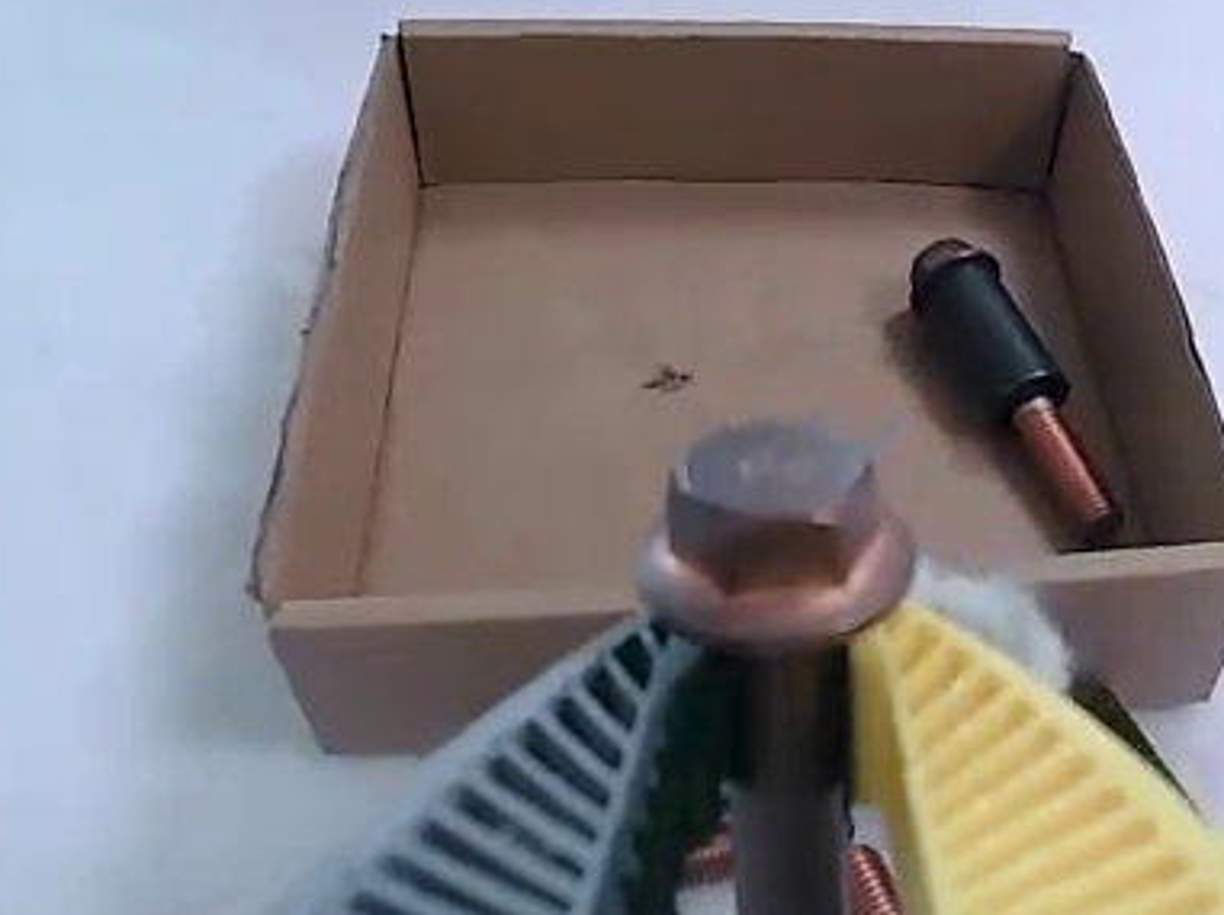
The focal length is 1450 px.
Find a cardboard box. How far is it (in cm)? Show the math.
Location: (332, 367)
Opposite edges: (297, 386), (1209, 386)
Span in pixels = 1209 − 297 = 912 px
Actual span ≈ 16.4 cm
Distance from the camera = focal length × actual span ÷ span in pixels = 1450 × 16.4 ÷ 912 = 26.1 cm
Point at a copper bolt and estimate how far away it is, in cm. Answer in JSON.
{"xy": [772, 534], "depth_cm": 11.1}
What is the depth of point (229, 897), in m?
0.228
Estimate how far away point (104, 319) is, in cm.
32.3
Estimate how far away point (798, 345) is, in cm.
32.3
